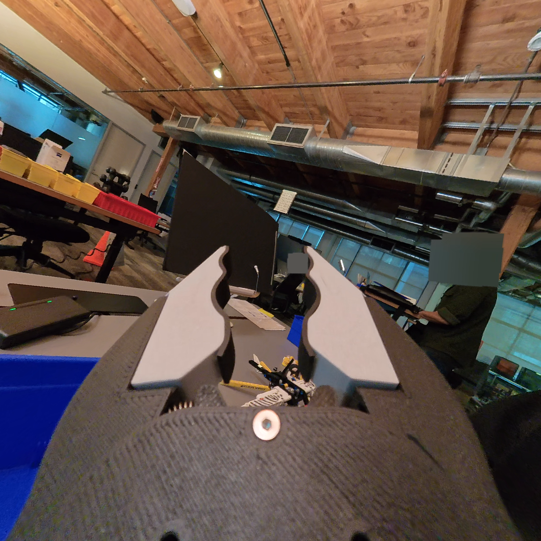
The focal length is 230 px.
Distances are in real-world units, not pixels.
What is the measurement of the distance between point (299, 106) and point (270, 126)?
58.0 centimetres

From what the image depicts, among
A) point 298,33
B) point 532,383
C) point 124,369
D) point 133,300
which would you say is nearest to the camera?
point 124,369

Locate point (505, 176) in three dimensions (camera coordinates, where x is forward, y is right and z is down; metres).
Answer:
(2.254, 2.335, -0.936)

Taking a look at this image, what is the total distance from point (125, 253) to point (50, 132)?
1843mm

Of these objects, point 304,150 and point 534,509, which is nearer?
point 534,509

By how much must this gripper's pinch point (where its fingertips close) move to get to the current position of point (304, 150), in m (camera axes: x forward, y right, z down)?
(3.161, 0.492, -1.732)

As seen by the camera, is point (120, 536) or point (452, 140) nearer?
point (120, 536)

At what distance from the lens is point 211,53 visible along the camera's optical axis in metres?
3.582

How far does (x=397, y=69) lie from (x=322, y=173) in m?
2.482

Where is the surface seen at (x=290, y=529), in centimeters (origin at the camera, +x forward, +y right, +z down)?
(3.7, 0.3, 4.3)

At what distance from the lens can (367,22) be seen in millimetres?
2222

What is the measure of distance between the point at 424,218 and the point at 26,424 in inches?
216.94

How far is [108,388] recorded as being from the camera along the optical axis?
6.1 cm

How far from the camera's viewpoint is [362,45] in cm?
243.0

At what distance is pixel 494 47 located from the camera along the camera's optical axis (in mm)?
1978

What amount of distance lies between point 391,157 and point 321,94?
1.171 m

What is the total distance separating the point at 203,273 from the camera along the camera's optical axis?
0.351 ft

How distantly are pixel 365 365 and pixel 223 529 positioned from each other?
1.91 inches

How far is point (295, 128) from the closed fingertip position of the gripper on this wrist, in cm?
382.8

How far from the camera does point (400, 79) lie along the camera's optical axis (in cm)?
199.5

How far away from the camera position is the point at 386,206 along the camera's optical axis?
491.2cm

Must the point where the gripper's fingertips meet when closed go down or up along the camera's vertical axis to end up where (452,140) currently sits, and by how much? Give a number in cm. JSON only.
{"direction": "up", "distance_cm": 165.6}

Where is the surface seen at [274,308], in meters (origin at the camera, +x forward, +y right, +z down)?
(3.116, 0.060, 0.528)

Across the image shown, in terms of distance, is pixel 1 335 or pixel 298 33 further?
pixel 298 33

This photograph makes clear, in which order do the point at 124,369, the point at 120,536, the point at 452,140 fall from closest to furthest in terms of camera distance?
the point at 120,536 → the point at 124,369 → the point at 452,140

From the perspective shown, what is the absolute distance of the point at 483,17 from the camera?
1.834 metres

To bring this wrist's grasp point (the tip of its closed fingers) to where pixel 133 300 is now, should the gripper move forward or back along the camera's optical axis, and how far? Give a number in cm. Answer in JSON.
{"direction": "forward", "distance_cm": 45.4}
